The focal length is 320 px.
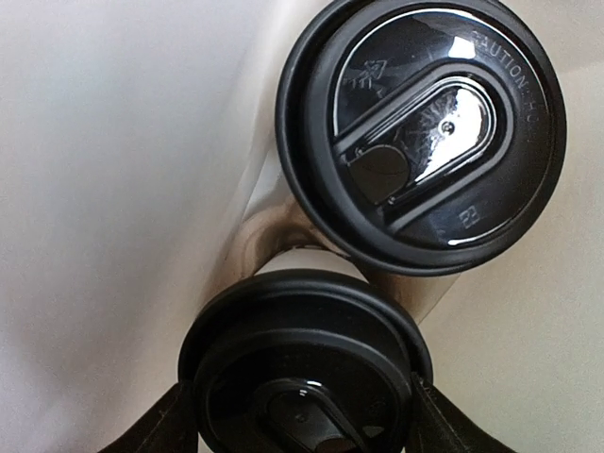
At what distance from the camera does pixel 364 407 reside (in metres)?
0.077

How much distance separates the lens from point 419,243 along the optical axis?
0.369 feet

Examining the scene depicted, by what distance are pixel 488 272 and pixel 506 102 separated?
13.0 cm

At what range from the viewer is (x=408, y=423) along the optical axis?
0.079 metres

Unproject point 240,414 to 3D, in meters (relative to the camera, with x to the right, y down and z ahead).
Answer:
(-0.015, 0.053, 0.081)

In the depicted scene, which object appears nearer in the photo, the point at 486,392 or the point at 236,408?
the point at 236,408

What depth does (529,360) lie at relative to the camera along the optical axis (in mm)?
177

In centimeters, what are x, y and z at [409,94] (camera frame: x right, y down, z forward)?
(3.9, -4.5, 9.9)

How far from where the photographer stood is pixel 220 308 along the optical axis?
0.089m

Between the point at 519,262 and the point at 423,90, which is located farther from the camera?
the point at 519,262

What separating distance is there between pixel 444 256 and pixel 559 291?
0.469ft

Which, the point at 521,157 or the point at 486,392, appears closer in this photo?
the point at 521,157

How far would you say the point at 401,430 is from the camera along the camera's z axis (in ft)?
0.257

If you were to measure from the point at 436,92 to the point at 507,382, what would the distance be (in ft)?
0.694

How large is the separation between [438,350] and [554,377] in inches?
4.09

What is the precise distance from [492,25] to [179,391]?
0.151 meters

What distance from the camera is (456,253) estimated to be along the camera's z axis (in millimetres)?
111

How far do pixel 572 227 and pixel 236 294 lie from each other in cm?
21.8

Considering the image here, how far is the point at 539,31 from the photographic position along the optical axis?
0.506 feet

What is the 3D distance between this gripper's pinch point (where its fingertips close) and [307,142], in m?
0.085

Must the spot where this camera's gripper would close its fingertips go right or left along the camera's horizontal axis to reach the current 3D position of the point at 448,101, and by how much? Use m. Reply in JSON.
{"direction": "right", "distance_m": 0.051}

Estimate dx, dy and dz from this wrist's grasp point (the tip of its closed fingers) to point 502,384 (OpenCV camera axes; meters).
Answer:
(0.151, 0.061, 0.092)

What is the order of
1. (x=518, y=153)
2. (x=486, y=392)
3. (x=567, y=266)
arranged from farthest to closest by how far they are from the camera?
(x=486, y=392) > (x=567, y=266) > (x=518, y=153)

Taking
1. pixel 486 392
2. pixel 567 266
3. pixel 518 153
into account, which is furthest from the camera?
pixel 486 392

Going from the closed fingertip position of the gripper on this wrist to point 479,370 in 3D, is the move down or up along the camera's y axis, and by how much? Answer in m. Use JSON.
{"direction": "down", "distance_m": 0.048}

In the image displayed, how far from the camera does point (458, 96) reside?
0.096m

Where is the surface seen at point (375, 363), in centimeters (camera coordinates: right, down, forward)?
(2.1, 3.5, 7.6)
